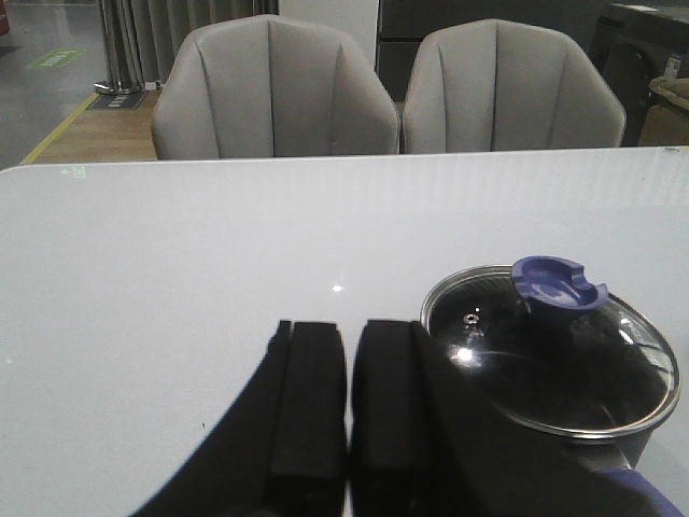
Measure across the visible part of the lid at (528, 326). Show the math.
Actual size ≈ 17.3 cm
Edge pixels: (461, 272), (651, 427)
Apparent size = √((651 − 461)² + (427 − 272)²) = 245 px
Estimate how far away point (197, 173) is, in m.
0.808
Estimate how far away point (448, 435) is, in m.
0.075
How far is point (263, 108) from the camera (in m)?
1.112
